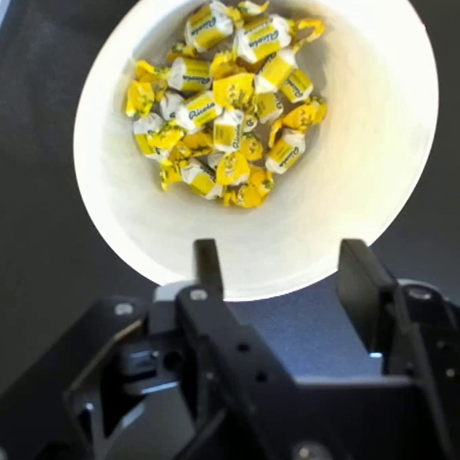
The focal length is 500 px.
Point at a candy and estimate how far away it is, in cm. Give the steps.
Pixel: (197, 112)
Opposite edges: (177, 123), (214, 101)
Span in the image = √((214 − 177)² + (123 − 101)²) = 43 px
Actual span ≈ 2.2 cm
Distance from the camera = focal length × actual span ÷ span in the image = 500 × 2.2 ÷ 43 = 25.6 cm
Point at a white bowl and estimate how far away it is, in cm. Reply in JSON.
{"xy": [339, 196], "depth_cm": 26.7}
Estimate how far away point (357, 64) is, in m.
0.243
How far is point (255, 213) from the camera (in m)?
0.290
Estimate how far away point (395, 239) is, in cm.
35.6
